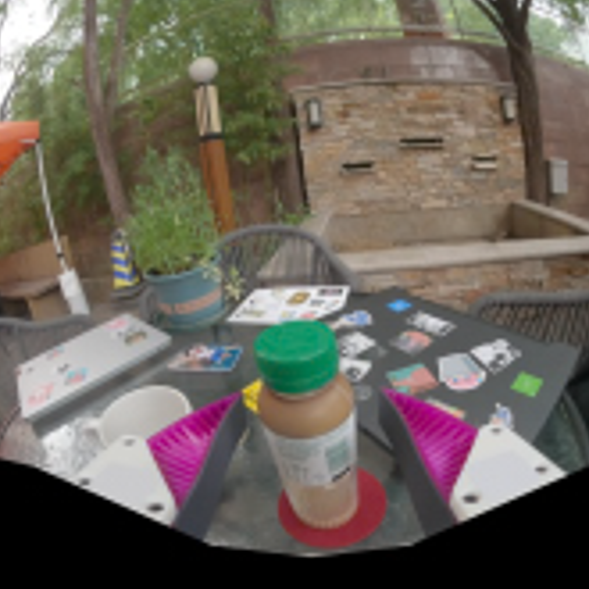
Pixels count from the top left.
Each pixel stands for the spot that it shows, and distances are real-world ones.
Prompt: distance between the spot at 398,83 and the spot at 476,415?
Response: About 3.41 meters

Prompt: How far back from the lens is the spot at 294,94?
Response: About 2.82 meters

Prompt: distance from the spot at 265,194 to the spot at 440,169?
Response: About 1.91 meters

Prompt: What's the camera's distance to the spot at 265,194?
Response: About 3.23 meters

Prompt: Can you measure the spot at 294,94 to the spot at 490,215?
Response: About 2.55 meters

